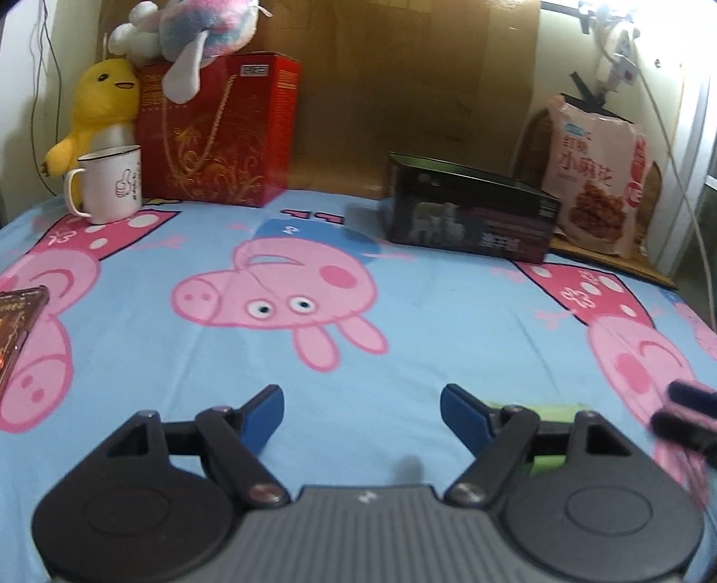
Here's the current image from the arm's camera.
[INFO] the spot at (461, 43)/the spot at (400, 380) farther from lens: the spot at (461, 43)
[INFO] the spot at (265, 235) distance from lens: 32.5 centimetres
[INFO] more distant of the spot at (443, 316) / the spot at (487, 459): the spot at (443, 316)
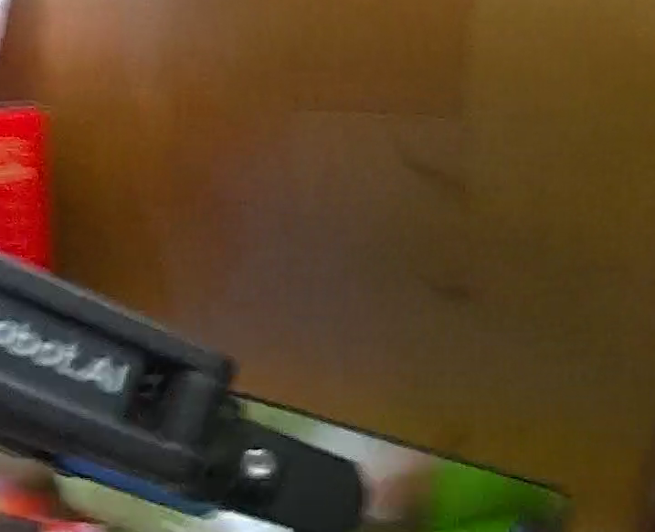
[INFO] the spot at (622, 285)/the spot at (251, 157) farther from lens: the spot at (251, 157)
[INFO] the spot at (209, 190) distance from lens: 35.5 centimetres
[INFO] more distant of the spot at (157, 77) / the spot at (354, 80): the spot at (157, 77)
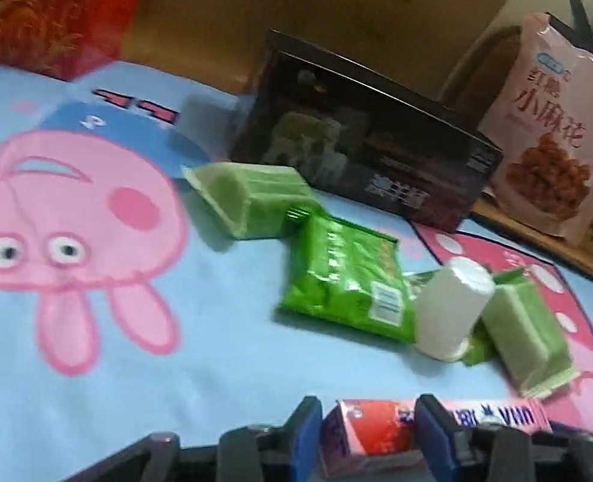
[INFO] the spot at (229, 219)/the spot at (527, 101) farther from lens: the spot at (527, 101)
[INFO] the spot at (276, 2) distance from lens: 41.4 centimetres
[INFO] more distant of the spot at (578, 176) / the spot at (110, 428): the spot at (578, 176)
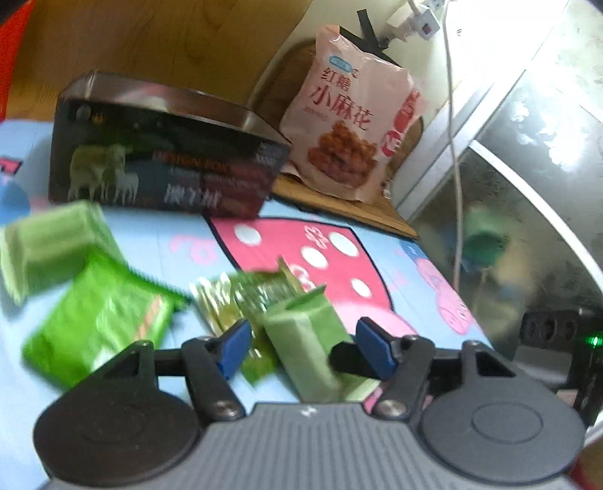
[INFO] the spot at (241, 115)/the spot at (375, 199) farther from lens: the spot at (375, 199)
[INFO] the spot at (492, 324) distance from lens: 49.3 centimetres
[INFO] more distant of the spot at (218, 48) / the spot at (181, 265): the spot at (218, 48)
